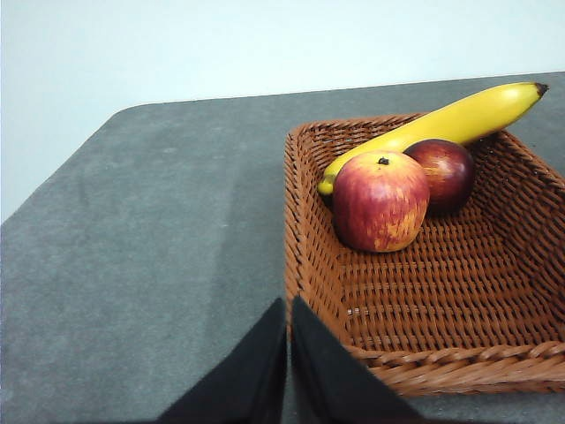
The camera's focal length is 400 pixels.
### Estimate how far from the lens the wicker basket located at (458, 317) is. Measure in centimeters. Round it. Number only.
25

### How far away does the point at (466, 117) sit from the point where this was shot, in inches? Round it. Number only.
13

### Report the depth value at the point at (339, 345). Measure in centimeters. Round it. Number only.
9

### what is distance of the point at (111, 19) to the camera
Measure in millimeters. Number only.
630

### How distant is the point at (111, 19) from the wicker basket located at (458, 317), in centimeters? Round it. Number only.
65

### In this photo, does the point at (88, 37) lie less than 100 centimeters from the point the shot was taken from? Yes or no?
yes

